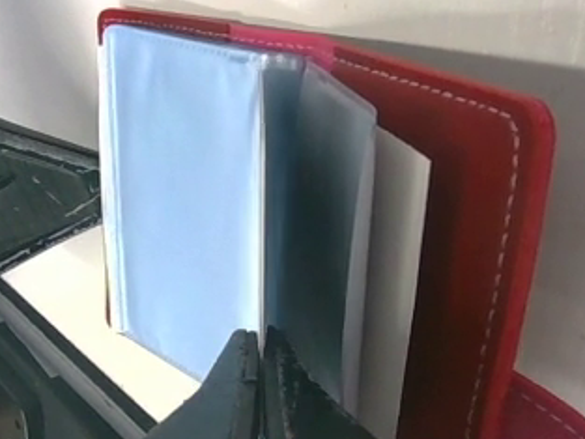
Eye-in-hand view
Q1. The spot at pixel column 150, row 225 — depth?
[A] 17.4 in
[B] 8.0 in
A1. [B]

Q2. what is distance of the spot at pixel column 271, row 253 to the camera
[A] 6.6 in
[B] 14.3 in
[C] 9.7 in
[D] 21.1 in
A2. [A]

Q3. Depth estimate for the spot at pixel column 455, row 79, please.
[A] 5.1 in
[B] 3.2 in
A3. [A]

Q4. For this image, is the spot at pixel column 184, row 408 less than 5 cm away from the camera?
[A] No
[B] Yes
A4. [A]

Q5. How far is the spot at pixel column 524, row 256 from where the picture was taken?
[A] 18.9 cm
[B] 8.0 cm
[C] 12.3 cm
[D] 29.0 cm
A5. [C]

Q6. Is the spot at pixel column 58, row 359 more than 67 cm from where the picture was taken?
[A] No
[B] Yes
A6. [A]

